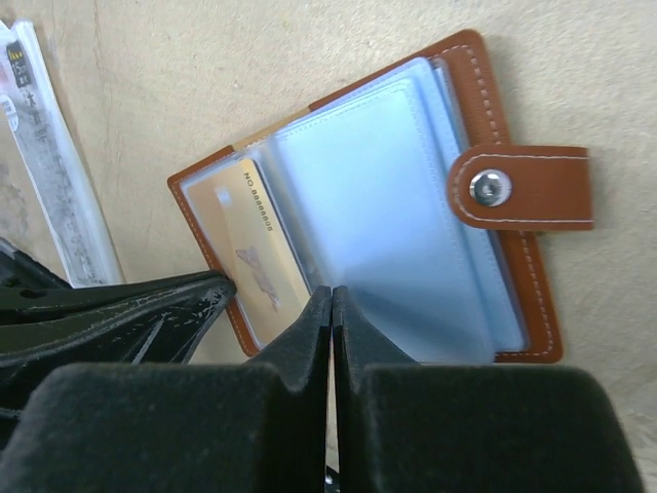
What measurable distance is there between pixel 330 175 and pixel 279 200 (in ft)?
0.09

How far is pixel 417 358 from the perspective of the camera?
0.15 meters

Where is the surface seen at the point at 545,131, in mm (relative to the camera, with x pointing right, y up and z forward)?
(60, 34, 114)

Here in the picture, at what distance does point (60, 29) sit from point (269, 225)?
178 millimetres

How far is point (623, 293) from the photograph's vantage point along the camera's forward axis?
4.59 inches

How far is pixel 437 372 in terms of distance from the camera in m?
0.03

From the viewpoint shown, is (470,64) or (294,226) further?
(294,226)

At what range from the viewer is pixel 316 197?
150mm

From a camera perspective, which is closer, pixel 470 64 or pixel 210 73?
pixel 470 64

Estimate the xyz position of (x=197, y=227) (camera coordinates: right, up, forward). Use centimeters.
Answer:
(-6.9, 1.2, 20.0)

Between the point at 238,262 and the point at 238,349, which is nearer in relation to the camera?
the point at 238,262

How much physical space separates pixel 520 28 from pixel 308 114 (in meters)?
0.07

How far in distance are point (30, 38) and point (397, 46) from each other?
0.23 metres

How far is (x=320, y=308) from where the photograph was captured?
0.12 metres

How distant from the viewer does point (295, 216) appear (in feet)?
0.52

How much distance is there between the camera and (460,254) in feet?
0.41

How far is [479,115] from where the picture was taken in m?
0.11

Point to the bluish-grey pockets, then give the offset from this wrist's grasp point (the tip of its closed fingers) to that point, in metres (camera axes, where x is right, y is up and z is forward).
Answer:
[380, 215], offset (0.016, 0.028, -0.013)
